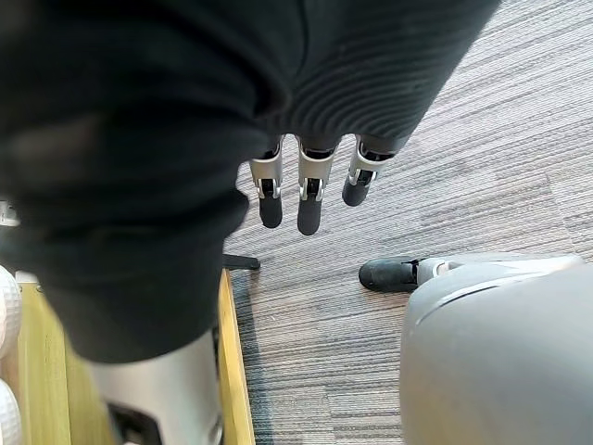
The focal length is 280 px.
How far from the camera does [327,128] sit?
77 mm

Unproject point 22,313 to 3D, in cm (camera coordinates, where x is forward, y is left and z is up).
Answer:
(23.8, 23.1, -6.9)

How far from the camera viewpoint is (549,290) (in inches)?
4.25

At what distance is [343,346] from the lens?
0.554m

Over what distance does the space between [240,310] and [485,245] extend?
51.3 centimetres

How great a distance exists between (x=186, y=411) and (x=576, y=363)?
106 millimetres

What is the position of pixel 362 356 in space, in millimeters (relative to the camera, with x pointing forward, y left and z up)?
(537, -142, -236)

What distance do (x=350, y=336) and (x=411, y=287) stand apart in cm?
15.3

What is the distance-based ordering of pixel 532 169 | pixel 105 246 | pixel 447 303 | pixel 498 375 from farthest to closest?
pixel 532 169, pixel 447 303, pixel 498 375, pixel 105 246

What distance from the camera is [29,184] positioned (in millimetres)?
40

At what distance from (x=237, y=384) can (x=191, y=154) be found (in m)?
0.582

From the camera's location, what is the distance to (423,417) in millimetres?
115

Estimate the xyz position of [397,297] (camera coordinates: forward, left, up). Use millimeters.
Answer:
(524, -204, -119)

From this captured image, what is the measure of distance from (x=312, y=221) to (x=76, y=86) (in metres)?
0.161

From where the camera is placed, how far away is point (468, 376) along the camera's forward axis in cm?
10.1

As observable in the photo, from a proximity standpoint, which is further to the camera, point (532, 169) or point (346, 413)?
point (346, 413)

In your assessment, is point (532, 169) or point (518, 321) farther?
point (532, 169)

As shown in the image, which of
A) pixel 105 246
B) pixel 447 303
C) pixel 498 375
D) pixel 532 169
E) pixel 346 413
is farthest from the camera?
pixel 346 413

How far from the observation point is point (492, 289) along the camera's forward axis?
140 millimetres

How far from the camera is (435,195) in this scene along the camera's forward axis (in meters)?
0.514

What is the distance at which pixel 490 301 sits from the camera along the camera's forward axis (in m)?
0.118

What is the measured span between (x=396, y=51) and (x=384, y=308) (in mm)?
533
